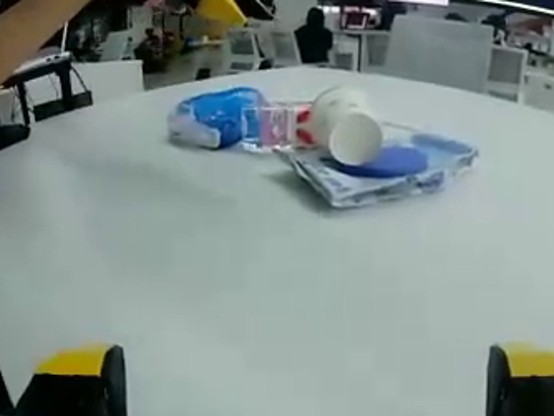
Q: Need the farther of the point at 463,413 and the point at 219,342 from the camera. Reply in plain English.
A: That would be the point at 219,342.
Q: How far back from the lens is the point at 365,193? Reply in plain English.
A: Around 295 mm.
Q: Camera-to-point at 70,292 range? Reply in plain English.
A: It's 206 mm away.
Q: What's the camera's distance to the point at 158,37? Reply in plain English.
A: It's roughly 5054 mm from the lens.
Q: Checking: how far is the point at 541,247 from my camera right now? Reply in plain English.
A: It's roughly 231 mm from the lens.
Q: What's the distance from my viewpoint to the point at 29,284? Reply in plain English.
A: I'd estimate 209 mm.
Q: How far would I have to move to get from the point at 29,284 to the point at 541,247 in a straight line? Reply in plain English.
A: approx 405 mm
